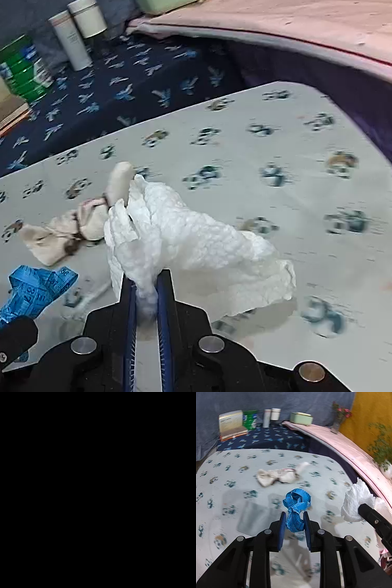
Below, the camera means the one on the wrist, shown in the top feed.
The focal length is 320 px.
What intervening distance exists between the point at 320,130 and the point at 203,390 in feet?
1.060

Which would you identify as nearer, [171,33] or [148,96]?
[148,96]

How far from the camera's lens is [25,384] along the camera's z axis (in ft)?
0.201

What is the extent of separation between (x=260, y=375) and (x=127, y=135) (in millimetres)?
406

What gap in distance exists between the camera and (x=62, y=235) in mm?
295

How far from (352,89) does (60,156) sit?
563mm

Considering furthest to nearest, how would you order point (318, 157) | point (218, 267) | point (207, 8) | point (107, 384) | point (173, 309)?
1. point (207, 8)
2. point (318, 157)
3. point (218, 267)
4. point (173, 309)
5. point (107, 384)

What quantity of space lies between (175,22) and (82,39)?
325 mm

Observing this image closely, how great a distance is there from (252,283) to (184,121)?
297 millimetres

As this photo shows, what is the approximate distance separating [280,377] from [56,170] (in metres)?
0.431

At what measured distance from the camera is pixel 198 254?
145 mm

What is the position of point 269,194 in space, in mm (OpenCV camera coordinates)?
(67, -2, 289)

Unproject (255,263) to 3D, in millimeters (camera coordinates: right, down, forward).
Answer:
(31, 34, 160)

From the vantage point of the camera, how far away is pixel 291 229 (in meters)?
0.255

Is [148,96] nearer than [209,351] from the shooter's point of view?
No

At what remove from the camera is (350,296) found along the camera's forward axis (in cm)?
20.0

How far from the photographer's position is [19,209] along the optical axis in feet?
1.280

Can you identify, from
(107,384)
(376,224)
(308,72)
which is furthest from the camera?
(308,72)

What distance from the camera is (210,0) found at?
31.96 inches

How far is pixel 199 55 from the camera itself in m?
0.717

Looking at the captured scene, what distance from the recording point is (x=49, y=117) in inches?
26.48

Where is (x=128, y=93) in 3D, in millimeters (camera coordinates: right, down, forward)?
(-137, -216, 647)

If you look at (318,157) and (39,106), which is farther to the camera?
(39,106)
